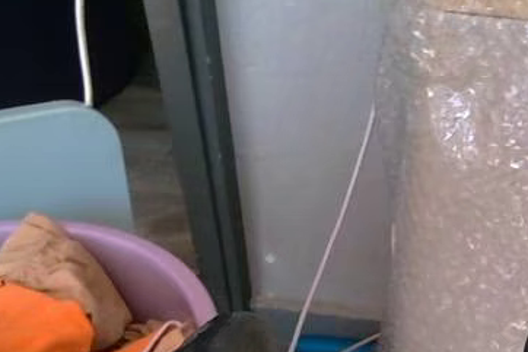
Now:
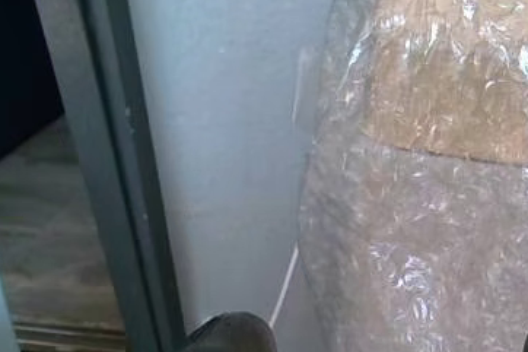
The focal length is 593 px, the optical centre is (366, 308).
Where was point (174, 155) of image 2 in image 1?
[244, 101]
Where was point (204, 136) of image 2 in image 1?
[272, 83]
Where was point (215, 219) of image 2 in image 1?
[278, 161]
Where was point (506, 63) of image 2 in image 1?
out of view
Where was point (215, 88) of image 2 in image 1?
[282, 39]
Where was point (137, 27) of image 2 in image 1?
out of view
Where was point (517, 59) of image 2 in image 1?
out of view
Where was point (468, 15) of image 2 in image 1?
out of view
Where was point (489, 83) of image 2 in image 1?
out of view
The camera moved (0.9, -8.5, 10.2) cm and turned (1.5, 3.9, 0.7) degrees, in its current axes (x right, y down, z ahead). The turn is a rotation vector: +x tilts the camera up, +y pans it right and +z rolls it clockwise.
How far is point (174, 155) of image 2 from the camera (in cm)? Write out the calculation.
In image 1: (244, 101)
Lens distortion: small
Corrected for the turn = (244, 101) rotated by (-1.5, -3.9, -0.7) degrees = (200, 117)
Shift in y = 117 - 155 = -38 px
Pixels from centre = 117 - 308 = -191 px
Depth = (focal length * move down - pixels from centre * move ahead) / shift = (593 * (-8.5) - (-191) * 10.2) / (-38) = (-5040.5 - (-1948.2)) / (-38) = -3092.3 / (-38) = 81.4 cm
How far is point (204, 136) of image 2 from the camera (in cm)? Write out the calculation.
In image 1: (272, 83)
Lens distortion: small
Corrected for the turn = (272, 83) rotated by (-1.5, -3.9, -0.7) degrees = (229, 99)
Shift in y = 99 - 136 = -37 px
Pixels from centre = 99 - 308 = -209 px
Depth = (focal length * move down - pixels from centre * move ahead) / shift = (593 * (-8.5) - (-209) * 10.2) / (-37) = (-5040.5 - (-2131.8)) / (-37) = -2908.7 / (-37) = 78.6 cm
